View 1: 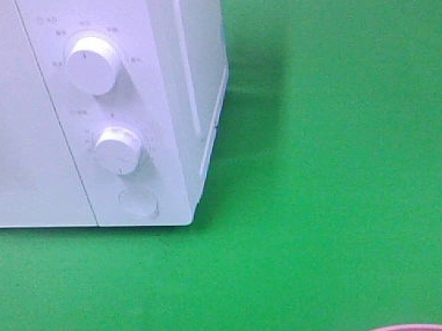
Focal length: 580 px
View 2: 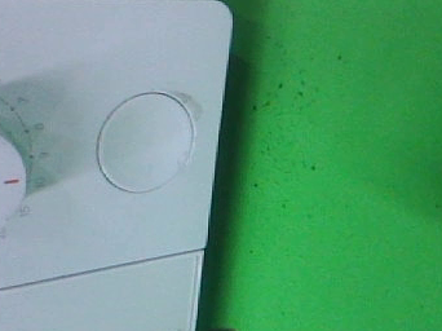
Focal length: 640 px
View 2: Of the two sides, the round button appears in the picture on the left.
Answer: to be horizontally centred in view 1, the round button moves right.
